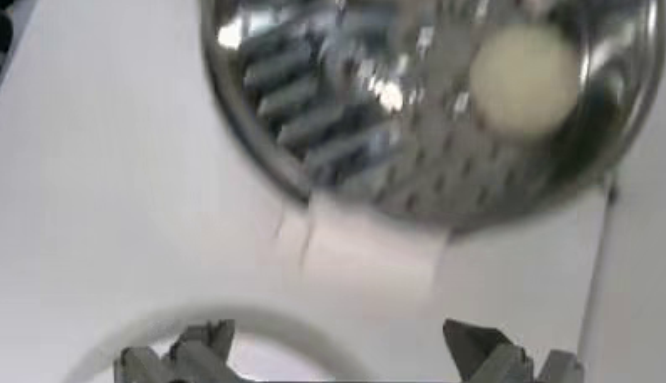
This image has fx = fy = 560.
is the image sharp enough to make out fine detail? No, it's noticeably blurry, so fine details are smeared.
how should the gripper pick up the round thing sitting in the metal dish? Come in from above and close gently around its sides, keeping the fingers clear of the metal rim.
What depth would a depth sensor at the camera report for the steamer at (277, 74), in metres? Close to 0.381 metres.
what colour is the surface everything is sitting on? white or pale grey
